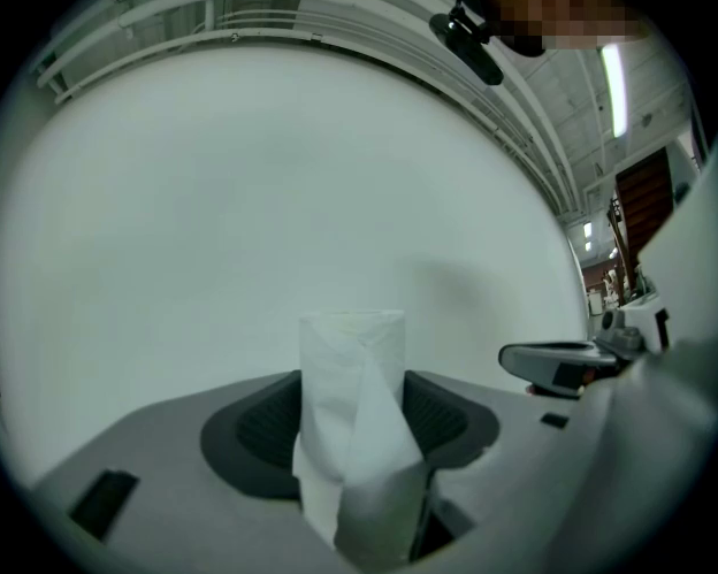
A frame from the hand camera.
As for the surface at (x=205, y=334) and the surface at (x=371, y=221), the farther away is the surface at (x=371, y=221).
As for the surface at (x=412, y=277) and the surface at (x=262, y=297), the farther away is the surface at (x=412, y=277).
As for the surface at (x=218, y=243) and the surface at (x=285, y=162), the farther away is the surface at (x=285, y=162).
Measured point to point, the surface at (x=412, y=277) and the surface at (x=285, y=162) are 243 millimetres apart.
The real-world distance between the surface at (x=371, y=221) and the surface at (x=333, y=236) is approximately 63 millimetres.
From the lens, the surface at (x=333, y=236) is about 204 millimetres away.
